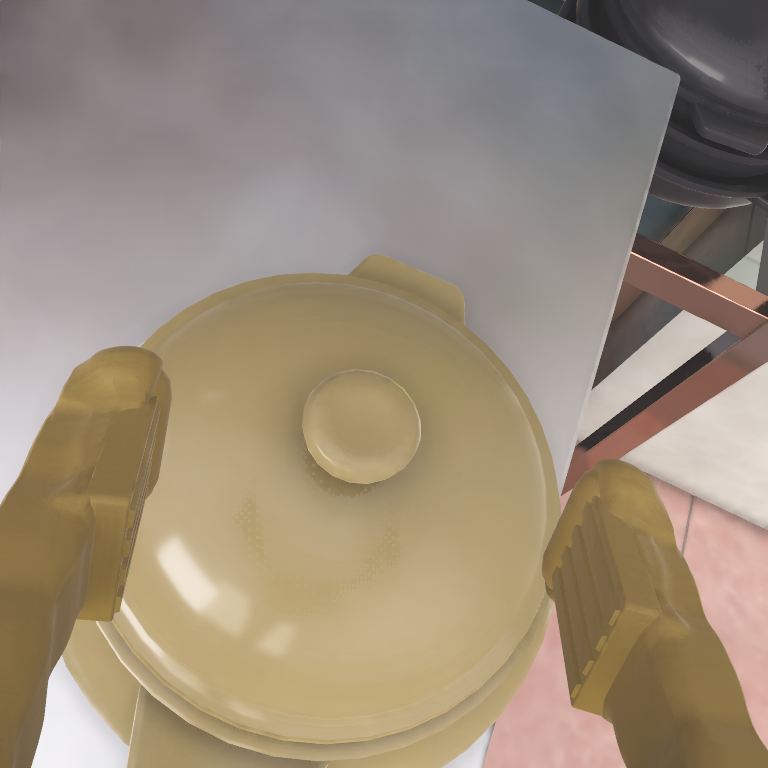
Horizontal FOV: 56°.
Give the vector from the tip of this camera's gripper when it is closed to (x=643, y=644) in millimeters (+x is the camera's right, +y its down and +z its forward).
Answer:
(40, 20, -33)

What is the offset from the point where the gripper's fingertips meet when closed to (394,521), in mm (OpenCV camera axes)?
(6, 19, 55)

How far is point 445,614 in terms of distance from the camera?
0.192 m

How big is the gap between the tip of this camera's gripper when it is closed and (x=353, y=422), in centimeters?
4.7

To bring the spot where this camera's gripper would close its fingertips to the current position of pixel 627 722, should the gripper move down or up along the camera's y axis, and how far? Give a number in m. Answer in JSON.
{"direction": "down", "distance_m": 0.030}

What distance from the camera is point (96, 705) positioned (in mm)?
209

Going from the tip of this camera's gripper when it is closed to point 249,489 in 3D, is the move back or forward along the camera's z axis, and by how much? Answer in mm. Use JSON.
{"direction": "forward", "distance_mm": 51}

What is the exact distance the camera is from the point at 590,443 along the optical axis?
91.9 cm

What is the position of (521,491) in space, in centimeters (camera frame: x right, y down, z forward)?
(4.1, 3.2, 21.4)

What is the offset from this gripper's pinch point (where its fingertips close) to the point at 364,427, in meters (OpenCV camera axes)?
(-0.002, -0.006, 0.047)

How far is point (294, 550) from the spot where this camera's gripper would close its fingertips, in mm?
58

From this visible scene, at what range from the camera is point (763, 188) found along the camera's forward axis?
0.610 meters

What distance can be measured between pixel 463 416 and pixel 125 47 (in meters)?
0.288

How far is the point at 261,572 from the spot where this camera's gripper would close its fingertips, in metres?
0.062

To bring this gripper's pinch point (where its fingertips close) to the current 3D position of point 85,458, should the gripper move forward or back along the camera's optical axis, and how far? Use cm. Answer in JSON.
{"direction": "back", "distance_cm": 3.6}

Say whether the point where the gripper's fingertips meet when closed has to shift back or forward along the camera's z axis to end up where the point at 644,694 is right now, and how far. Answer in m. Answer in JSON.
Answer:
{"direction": "back", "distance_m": 0.037}

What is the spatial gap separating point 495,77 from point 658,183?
25.6cm

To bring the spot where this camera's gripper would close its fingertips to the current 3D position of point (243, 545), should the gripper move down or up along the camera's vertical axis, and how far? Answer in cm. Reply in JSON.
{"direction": "down", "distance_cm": 2.4}

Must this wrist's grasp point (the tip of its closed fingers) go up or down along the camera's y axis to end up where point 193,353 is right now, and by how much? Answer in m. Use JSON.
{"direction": "up", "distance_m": 0.026}

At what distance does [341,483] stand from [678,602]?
0.322 feet
